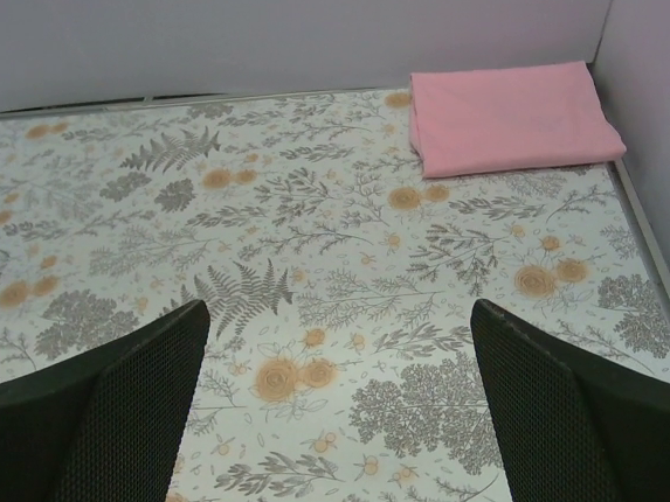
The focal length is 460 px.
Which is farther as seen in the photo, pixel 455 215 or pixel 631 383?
pixel 455 215

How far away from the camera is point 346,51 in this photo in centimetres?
70.1

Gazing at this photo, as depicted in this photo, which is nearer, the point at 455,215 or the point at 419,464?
the point at 419,464

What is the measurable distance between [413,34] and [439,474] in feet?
1.910

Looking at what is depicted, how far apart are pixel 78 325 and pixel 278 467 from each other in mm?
292

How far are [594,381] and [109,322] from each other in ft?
1.747

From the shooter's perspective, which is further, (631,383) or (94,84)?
(94,84)

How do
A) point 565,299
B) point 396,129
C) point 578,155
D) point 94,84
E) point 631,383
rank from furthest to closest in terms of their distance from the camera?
point 94,84 > point 396,129 > point 578,155 > point 565,299 > point 631,383

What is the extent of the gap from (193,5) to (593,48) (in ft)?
1.925

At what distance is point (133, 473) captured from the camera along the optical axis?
0.319 feet

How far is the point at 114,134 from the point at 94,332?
0.372 meters

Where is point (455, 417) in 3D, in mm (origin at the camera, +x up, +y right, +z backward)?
(-146, 106, -400)

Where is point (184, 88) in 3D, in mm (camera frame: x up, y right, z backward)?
(280, -259, -791)

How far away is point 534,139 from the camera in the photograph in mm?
560

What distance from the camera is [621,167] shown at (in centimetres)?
55.6

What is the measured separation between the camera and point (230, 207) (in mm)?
600

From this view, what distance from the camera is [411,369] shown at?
43.2 centimetres

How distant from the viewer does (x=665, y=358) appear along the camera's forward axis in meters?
0.401

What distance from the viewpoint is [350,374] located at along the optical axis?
43.9cm

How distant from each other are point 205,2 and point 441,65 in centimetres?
36.2

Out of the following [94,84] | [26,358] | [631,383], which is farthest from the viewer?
[94,84]

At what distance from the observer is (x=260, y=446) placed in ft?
1.346

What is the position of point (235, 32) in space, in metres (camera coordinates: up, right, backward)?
(0.332, -0.150, -0.696)
